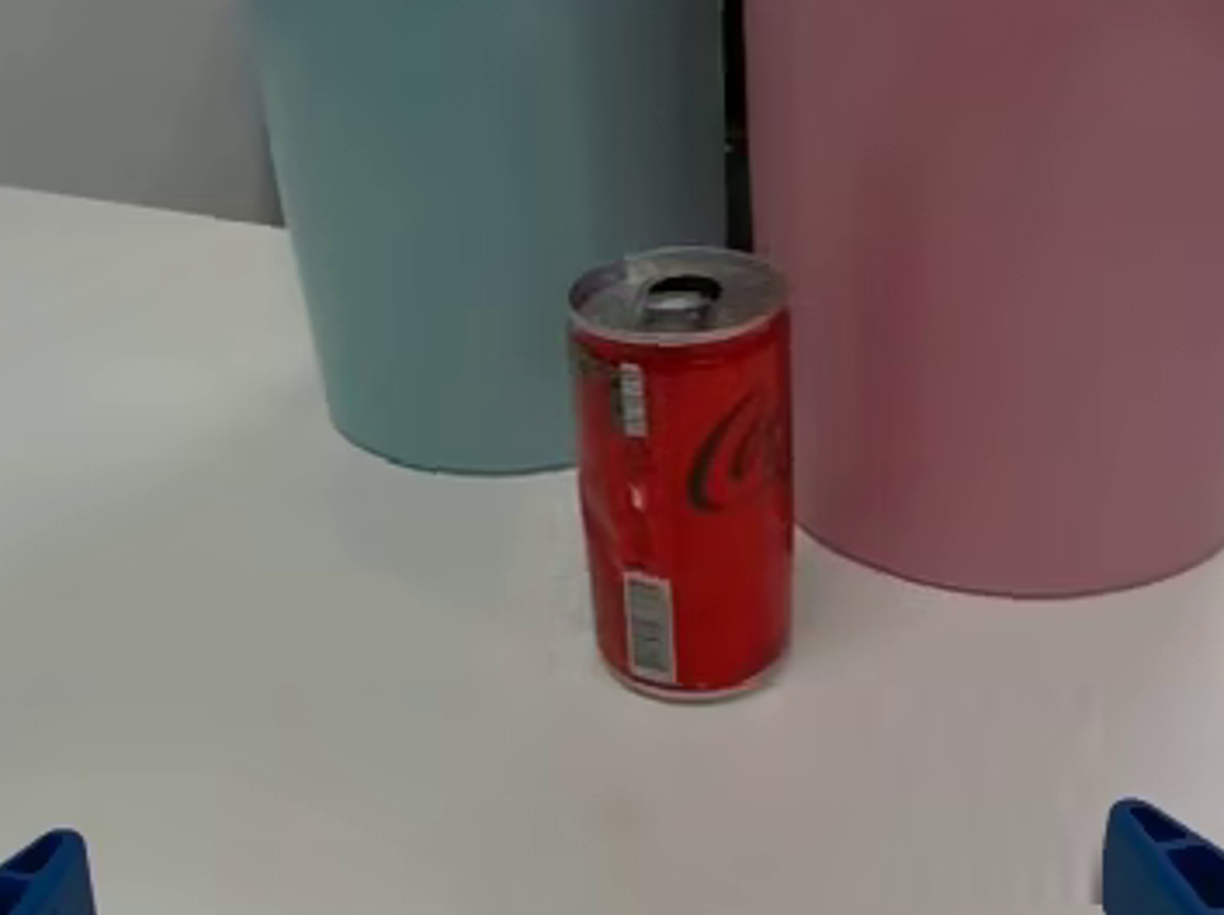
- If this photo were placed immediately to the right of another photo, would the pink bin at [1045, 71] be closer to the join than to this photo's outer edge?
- no
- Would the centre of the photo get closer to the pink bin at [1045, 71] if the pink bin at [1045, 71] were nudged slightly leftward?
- yes
